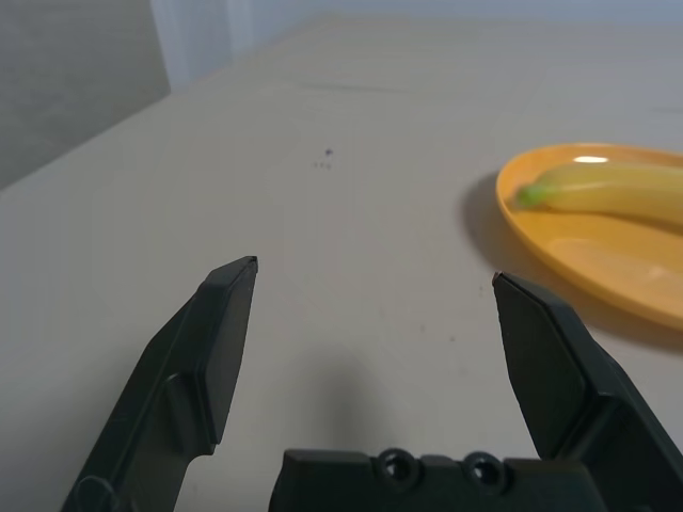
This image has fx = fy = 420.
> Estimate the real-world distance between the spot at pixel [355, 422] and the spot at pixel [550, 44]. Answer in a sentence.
My estimate is 24.5 inches.
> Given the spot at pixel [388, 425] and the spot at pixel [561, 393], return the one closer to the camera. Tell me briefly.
The spot at pixel [561, 393].
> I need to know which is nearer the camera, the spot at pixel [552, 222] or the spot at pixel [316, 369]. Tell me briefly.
Going with the spot at pixel [316, 369].
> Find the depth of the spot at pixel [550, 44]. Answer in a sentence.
That's 23.1 inches.
